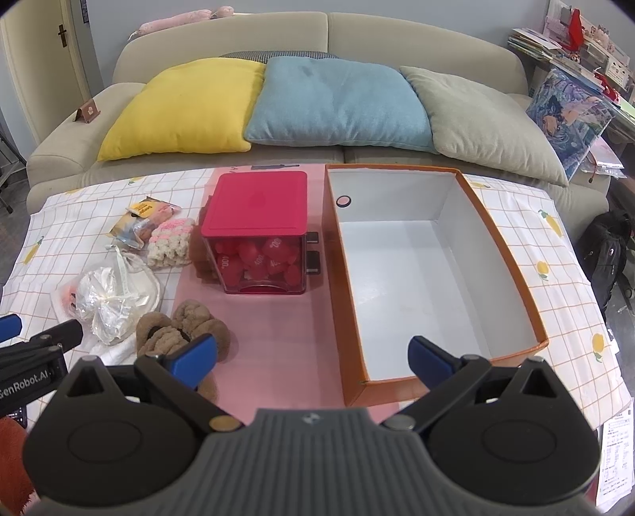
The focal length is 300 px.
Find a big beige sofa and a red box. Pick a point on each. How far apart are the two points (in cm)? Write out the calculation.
Big beige sofa: at (397, 40), depth: about 93.3 cm
Red box: at (255, 206), depth: about 33.9 cm
Offset across the image: about 96.9 cm
Depth offset = 93.3 - 33.9 = 59.4 cm
Total distance = sqrt(offset across the image^2 + depth offset^2) = sqrt(96.9^2 + 59.4^2) = 113.7 cm
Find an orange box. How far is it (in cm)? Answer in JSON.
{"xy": [512, 274], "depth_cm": 30.5}
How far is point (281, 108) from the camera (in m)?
0.568
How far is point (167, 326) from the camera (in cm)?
34.1
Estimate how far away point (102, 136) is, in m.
0.726
